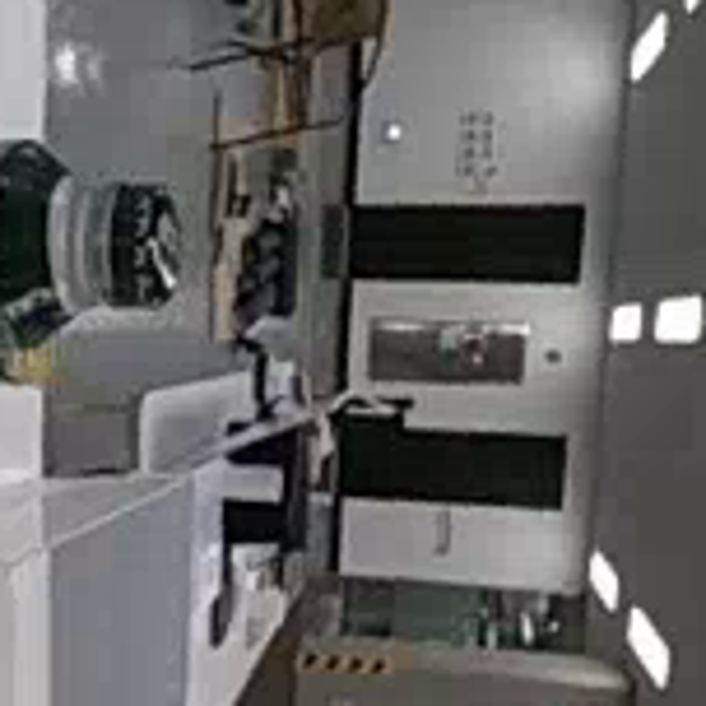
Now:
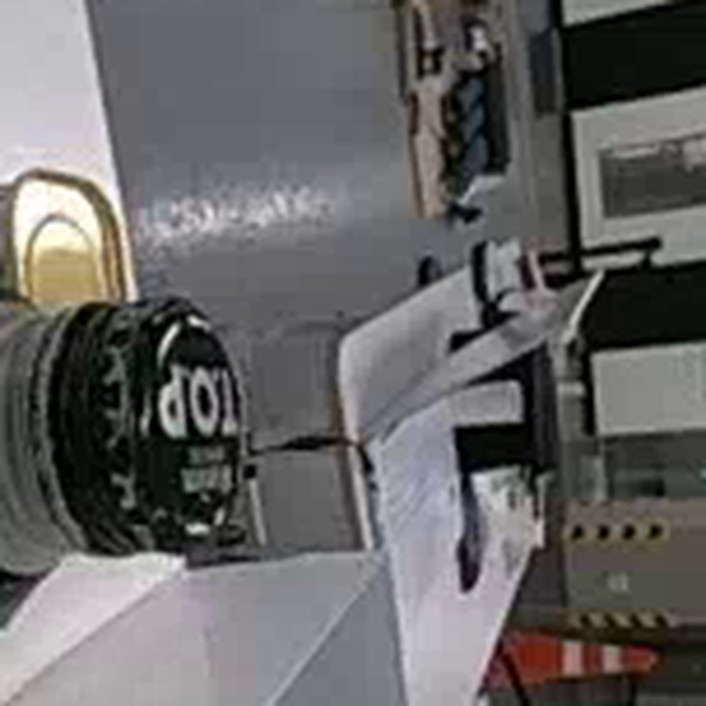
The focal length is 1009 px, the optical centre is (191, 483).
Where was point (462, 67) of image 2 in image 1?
[264, 217]
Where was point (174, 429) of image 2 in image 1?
[160, 244]
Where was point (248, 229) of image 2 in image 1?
hidden
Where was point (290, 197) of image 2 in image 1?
hidden
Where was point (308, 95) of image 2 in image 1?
hidden
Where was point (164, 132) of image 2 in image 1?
out of view
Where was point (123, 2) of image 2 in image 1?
out of view
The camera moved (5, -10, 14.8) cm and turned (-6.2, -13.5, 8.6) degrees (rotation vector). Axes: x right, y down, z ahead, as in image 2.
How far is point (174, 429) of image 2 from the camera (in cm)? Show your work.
Match in image 1: (160, 244)
Lens distortion: small
With the camera's turn undone = (160, 244) rotated by (6.2, 13.5, -8.6) degrees = (357, 109)
Parallax in y = 109 - 429 = -320 px
Pixels from centre = 109 - 483 = -374 px
Depth = (focal length · move down - pixels from centre · move ahead) / parallax = (1009 · (-10) - (-374) · 14.8) / (-320) = (-10090 - (-5535.2)) / (-320) = -4554.8 / (-320) = 14.2 cm
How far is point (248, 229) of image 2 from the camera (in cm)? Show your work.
Match in image 1: hidden, so can't triangulate
Depth by eye ≈ 317.6 cm
